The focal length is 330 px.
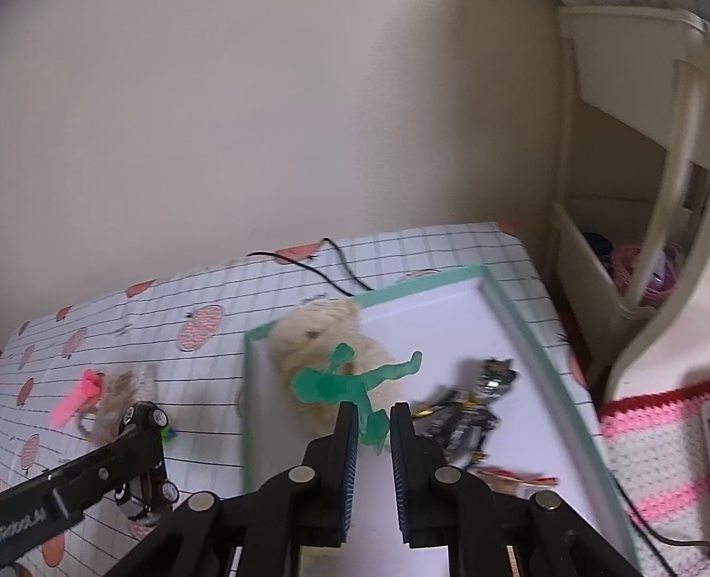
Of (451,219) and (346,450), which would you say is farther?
(451,219)

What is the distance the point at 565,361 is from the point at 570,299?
0.20 metres

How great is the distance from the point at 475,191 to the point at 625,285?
226 mm

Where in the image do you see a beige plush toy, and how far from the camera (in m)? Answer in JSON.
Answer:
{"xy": [305, 344], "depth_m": 0.242}

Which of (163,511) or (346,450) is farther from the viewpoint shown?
(163,511)

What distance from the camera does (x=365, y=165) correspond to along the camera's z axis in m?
0.39

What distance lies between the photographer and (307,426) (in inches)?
9.09

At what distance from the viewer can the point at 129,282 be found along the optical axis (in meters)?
0.52

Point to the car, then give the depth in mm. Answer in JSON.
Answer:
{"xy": [142, 416], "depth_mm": 143}

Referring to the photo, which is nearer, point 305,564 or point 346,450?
point 346,450

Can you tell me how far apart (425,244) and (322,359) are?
0.21 metres

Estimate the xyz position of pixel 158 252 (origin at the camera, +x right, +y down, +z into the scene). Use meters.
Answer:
(-0.329, -0.068, 0.478)

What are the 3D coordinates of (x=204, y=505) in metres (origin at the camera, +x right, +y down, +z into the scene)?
(-0.037, 0.050, 0.060)

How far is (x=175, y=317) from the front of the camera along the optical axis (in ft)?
1.25

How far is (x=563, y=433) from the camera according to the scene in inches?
7.02

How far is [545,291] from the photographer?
11.35 inches

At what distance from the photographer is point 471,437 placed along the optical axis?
18.1cm

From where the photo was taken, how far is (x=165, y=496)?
121 millimetres

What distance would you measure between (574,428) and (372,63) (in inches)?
15.38
